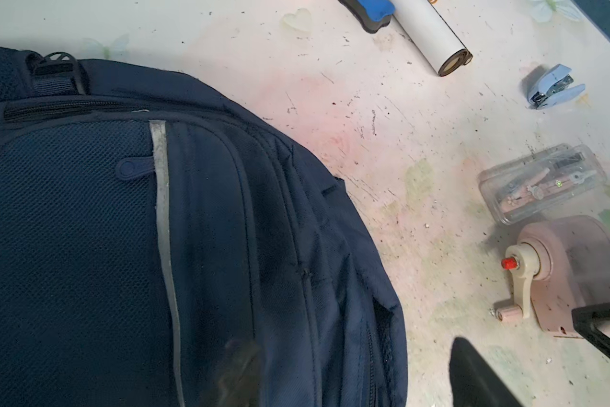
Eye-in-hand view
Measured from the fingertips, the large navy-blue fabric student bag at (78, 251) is 19.1 centimeters away.
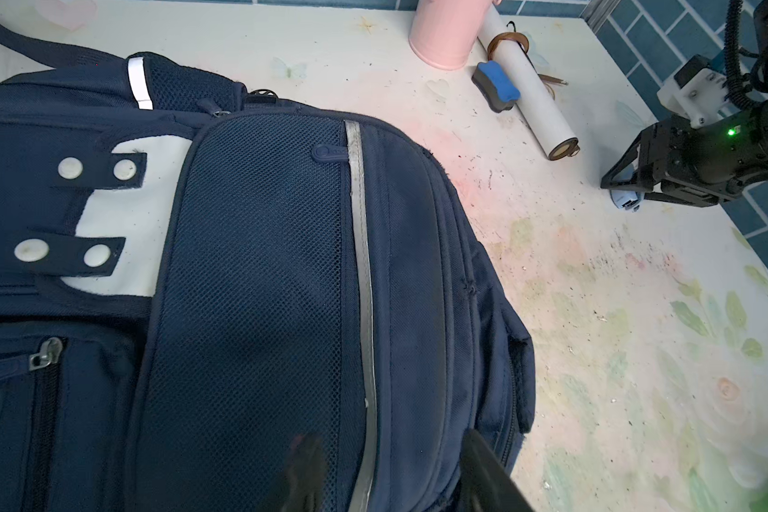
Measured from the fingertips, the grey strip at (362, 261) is 11.1 centimeters away.
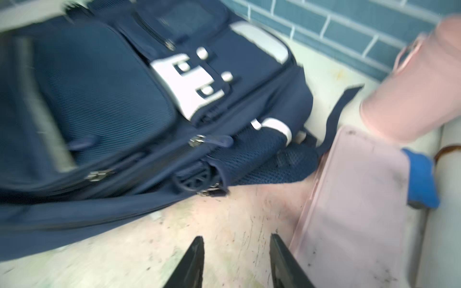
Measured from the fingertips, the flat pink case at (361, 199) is 16.2 centimeters away.
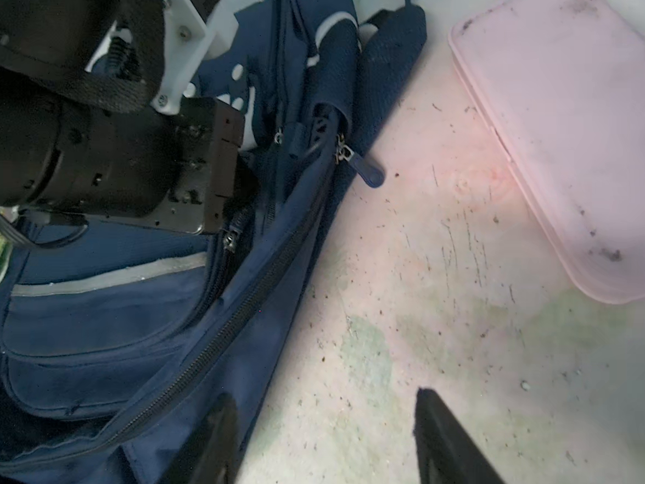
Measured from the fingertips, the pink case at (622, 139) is 20.4 centimeters away.
